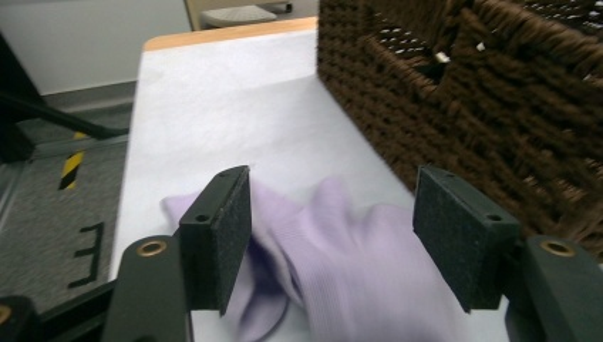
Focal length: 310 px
Q: What's the depth of the basket wall at column 499, row 93 in this frame, in metres? Just the number. If it isn't there, say "None".
A: 0.132
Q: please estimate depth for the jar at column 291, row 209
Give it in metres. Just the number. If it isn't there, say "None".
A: None
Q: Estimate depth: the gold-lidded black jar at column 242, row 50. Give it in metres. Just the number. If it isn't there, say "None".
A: None
